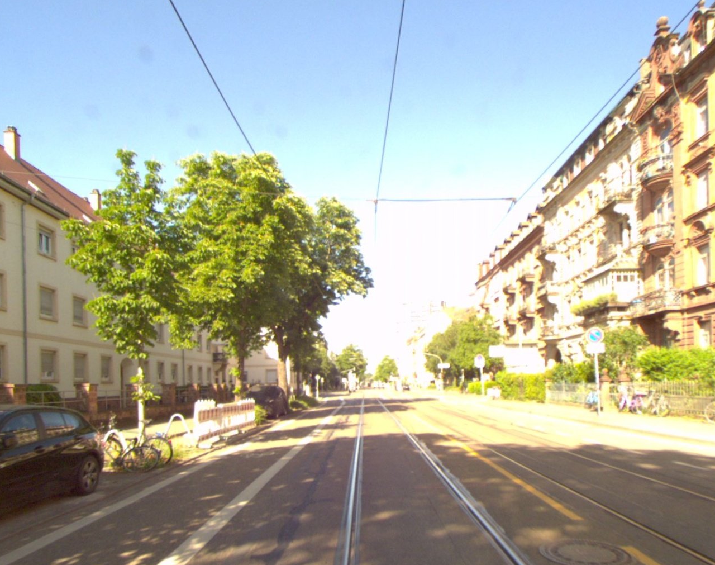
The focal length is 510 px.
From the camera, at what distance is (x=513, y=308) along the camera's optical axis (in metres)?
58.4

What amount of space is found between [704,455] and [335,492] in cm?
807

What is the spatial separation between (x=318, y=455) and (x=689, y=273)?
2414cm

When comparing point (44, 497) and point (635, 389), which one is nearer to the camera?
point (44, 497)

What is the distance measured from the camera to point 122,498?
25.9ft

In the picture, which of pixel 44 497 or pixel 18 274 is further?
pixel 18 274

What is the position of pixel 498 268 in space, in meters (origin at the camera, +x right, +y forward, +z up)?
(17.38, 64.13, 1.35)

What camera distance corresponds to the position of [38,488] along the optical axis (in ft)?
25.3

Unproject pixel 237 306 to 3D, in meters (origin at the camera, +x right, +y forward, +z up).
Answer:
(-5.04, 21.75, -1.10)

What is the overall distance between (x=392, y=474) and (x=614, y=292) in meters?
26.5

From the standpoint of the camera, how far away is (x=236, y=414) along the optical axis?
57.1 ft

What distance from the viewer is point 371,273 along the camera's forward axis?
37261mm

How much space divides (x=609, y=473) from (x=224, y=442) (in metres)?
11.3

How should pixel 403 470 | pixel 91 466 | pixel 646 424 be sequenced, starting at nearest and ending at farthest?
pixel 91 466
pixel 403 470
pixel 646 424

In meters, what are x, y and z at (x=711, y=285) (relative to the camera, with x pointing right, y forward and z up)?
(17.11, 24.84, -0.25)

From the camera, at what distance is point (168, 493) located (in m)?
8.06

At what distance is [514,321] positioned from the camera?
56557 millimetres

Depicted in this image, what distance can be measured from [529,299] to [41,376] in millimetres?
43452

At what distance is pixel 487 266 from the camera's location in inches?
2837

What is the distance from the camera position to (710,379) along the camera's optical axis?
15.6 metres

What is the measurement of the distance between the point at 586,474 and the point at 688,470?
6.18 ft

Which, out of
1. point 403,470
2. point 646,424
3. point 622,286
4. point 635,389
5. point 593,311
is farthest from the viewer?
point 593,311

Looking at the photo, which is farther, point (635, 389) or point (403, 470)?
point (635, 389)
